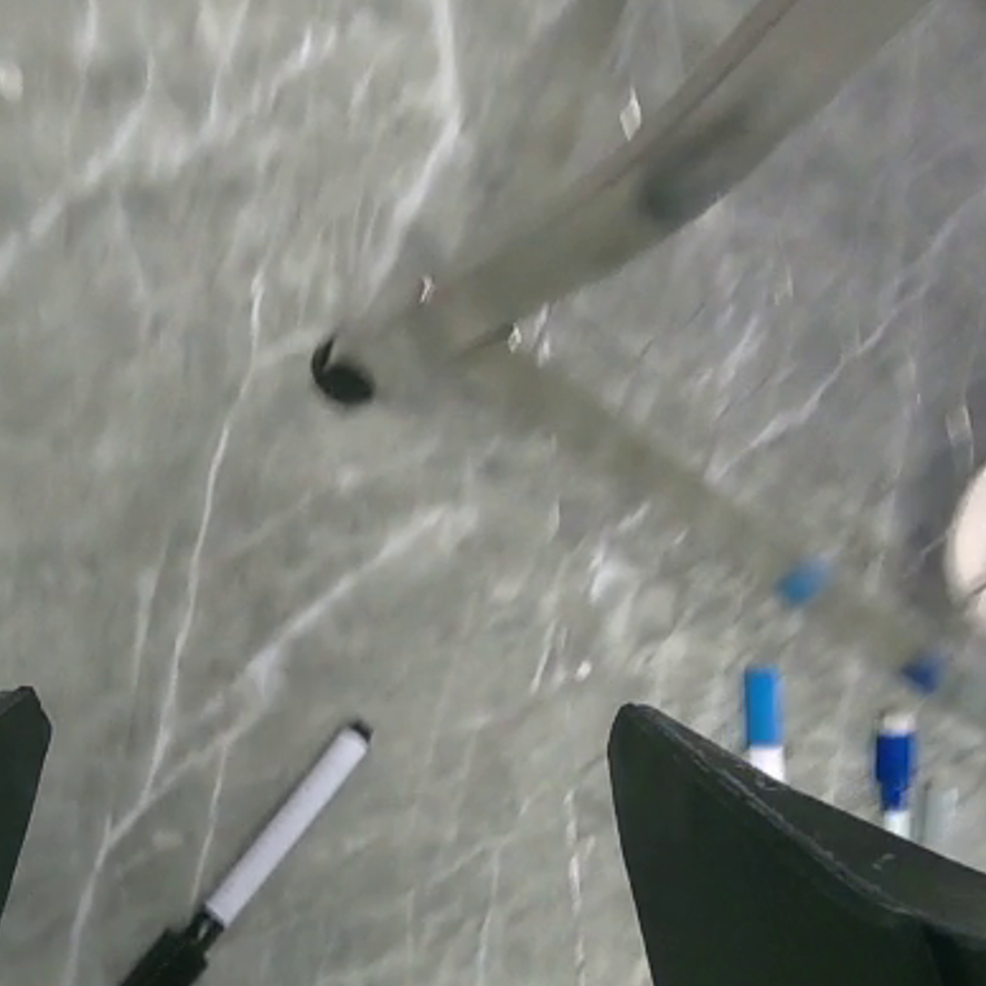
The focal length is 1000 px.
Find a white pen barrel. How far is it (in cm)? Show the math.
Pixel: (311, 794)
Opposite edges: (216, 916), (362, 733)
Size in the image = √((362 − 216)² + (916 − 733)²) = 234 px
Real size ≈ 6.8 cm
Depth = focal length × real size ÷ size in the image = 1000 × 6.8 ÷ 234 = 29.1 cm
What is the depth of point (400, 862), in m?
0.317
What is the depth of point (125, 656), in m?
0.280
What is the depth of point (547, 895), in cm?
34.3
